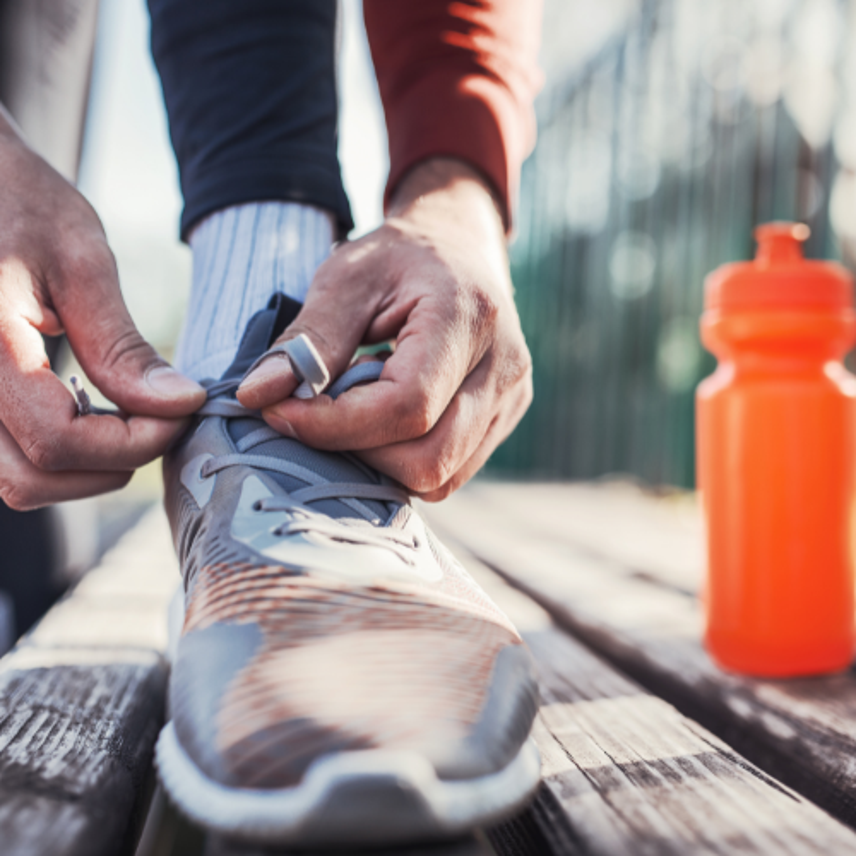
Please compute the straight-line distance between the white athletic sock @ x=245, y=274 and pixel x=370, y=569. Around 20.7 centimetres.
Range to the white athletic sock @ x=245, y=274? I'd say 53.4 centimetres.
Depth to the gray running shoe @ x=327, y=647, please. Maybe 34.6 centimetres.
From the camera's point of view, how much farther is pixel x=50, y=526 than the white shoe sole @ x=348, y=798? Something like 36.1 centimetres.
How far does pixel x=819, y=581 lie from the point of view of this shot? Around 54.8 centimetres.
